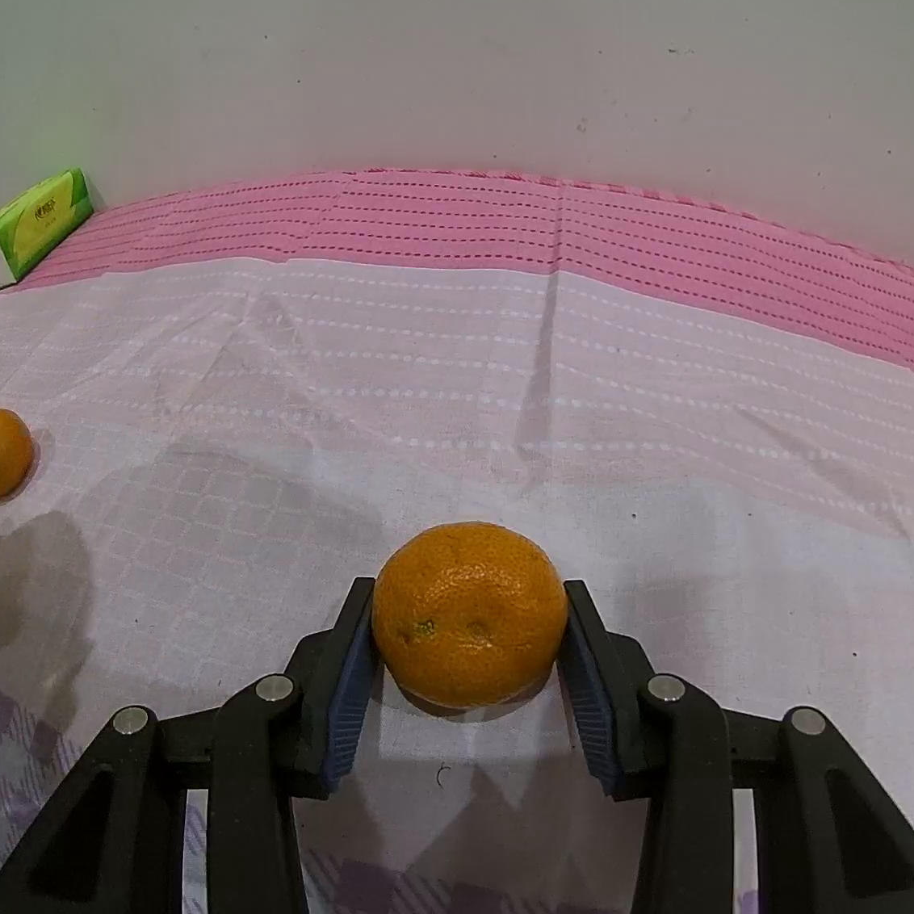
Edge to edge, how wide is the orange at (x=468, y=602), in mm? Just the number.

40

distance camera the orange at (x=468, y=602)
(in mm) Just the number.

95

